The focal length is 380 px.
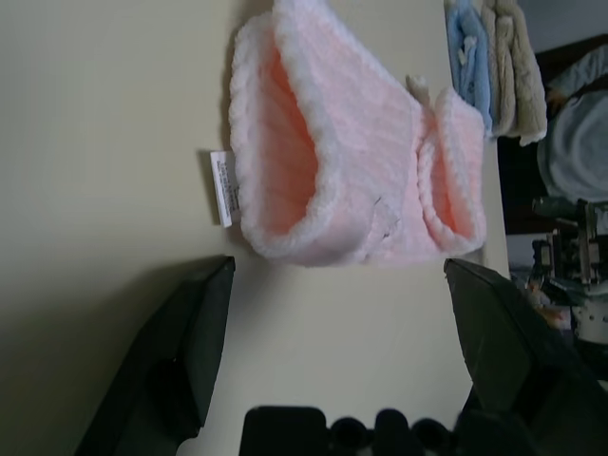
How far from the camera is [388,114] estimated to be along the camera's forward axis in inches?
8.24

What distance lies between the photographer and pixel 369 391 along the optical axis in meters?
0.228

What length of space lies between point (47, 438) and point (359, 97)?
17.7cm

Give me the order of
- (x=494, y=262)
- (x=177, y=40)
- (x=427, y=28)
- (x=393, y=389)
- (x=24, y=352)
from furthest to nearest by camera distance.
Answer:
1. (x=494, y=262)
2. (x=427, y=28)
3. (x=393, y=389)
4. (x=177, y=40)
5. (x=24, y=352)

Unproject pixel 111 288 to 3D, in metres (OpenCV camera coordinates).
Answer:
(-0.052, 0.015, 0.101)

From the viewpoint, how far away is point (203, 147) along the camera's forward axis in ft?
0.424

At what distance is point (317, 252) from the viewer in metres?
0.130

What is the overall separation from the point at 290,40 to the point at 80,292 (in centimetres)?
10.3

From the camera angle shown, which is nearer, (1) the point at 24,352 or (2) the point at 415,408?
(1) the point at 24,352

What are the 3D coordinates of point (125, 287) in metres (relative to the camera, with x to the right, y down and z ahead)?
(-0.050, 0.015, 0.104)

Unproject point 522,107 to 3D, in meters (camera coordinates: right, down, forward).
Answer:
(0.260, -0.152, 0.442)

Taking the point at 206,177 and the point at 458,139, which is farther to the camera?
the point at 458,139

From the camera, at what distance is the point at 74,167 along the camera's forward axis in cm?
9.4

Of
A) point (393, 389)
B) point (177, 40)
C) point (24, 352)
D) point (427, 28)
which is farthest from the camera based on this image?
point (427, 28)

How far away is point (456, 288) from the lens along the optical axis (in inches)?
4.56

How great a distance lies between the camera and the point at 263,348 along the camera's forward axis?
0.152m

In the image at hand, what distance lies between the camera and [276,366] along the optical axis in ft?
0.521

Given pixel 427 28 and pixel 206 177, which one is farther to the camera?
pixel 427 28

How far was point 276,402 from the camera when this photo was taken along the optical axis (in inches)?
6.22

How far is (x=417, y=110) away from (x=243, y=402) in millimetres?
220

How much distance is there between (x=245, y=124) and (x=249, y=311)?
7.0 cm

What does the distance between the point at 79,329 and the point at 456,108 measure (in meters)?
0.286

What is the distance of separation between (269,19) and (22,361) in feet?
0.419
